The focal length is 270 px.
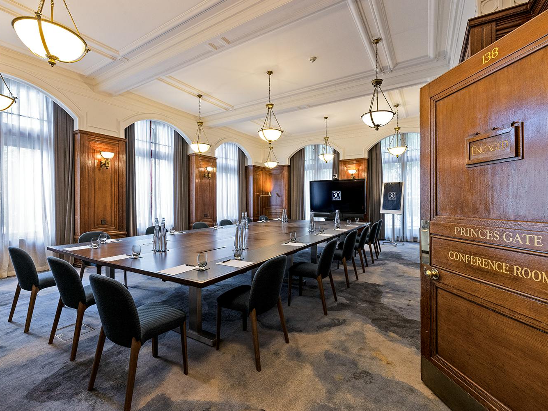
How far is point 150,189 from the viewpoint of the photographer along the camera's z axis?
255 inches

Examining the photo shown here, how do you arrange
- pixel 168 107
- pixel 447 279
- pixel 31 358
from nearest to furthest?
pixel 447 279 → pixel 31 358 → pixel 168 107

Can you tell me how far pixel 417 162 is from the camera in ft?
27.0

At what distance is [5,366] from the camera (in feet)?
6.58

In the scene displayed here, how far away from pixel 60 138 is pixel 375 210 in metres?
8.50

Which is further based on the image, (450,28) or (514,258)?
(450,28)

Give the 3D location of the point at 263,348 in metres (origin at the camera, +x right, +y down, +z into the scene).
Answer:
(-0.09, 1.22, 2.27)

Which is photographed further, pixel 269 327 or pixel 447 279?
pixel 269 327

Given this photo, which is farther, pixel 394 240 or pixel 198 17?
pixel 394 240

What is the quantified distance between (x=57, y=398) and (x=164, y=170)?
18.8 ft

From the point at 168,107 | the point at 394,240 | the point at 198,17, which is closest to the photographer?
the point at 198,17

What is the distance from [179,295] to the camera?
11.7 ft

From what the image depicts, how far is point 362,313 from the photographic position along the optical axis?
3039 mm

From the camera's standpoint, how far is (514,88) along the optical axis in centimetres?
129

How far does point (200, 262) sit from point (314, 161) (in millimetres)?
8253

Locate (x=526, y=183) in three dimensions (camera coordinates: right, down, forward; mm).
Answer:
(1151, -99, 1244)

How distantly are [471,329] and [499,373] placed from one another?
0.70ft

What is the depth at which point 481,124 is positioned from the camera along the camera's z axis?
4.74 feet

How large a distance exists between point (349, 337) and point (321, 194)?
697cm

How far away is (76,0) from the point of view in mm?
3069

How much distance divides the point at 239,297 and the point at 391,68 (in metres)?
4.54

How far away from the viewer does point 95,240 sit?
10.0ft

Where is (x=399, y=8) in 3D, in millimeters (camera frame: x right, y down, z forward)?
(1505, -2379, 3254)
